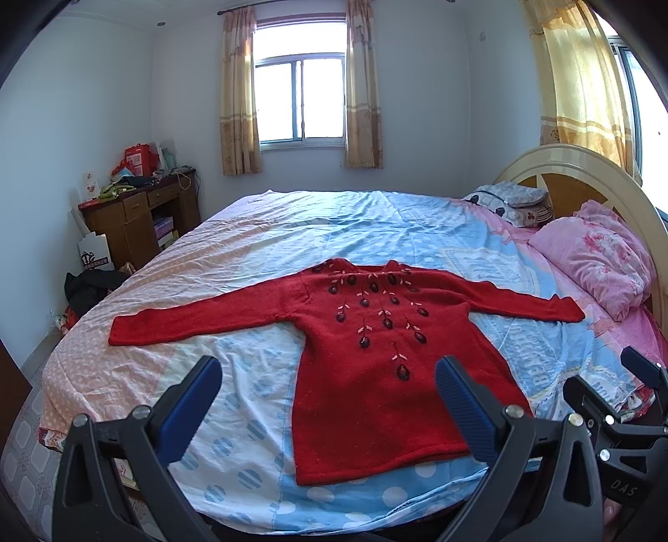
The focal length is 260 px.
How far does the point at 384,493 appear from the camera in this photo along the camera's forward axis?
21.1 centimetres

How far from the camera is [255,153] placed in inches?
81.73

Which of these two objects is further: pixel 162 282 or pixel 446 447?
pixel 162 282

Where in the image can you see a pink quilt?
[597, 254]

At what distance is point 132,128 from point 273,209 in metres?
2.069

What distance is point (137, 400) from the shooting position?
0.278m

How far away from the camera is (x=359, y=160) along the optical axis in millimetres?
2029

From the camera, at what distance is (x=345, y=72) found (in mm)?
1691

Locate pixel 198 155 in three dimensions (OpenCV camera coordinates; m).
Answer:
(-1.281, -1.299, 2.112)

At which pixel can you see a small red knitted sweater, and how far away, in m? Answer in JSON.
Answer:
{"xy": [368, 375], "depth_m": 0.338}

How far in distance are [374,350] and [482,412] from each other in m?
0.321

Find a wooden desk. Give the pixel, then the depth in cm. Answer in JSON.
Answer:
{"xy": [137, 217], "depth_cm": 145.7}

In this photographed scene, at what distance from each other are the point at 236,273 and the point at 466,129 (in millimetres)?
2458

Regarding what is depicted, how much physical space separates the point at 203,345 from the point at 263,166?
2.207 m

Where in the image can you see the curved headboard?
(584, 166)

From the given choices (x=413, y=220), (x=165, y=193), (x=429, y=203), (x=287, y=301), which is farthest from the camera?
(x=165, y=193)

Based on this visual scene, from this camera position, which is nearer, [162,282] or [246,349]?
[246,349]

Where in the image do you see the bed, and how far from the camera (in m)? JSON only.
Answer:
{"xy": [355, 224], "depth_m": 0.932}

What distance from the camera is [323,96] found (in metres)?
1.917

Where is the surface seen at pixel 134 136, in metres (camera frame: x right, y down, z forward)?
(-1.894, -1.473, 1.675)

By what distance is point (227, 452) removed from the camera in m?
0.248

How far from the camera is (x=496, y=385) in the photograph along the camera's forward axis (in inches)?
11.92
